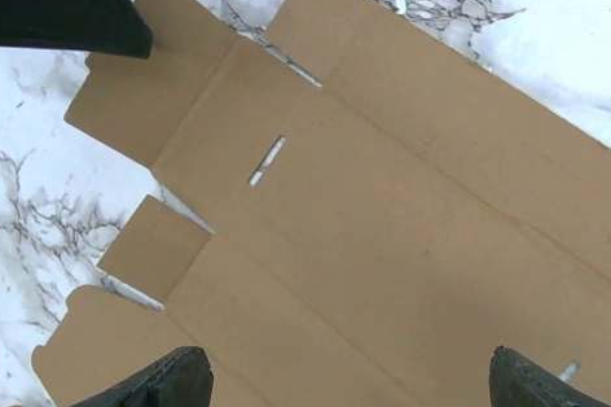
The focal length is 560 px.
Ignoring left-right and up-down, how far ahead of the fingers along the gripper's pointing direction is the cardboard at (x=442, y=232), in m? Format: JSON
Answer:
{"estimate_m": 0.103}
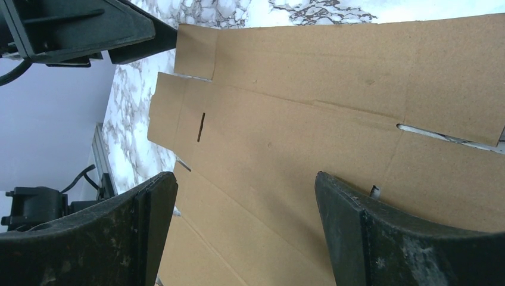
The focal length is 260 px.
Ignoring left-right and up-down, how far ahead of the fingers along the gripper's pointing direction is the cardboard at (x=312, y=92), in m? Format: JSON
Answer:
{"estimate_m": 0.049}
